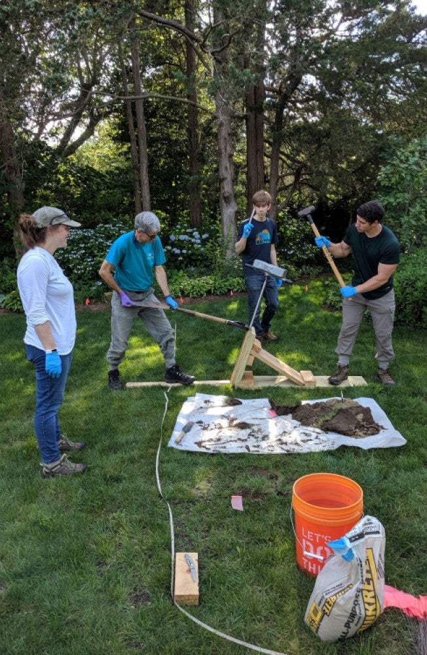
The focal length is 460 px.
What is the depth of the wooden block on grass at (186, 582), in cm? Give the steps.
Endpoints: (186, 552), (186, 605)
Real size ≈ 26.3 cm
Apparent size = 605 − 552 = 53 px
Depth = focal length × real size / apparent size = 460 × 26.3 / 53 = 228.3 cm
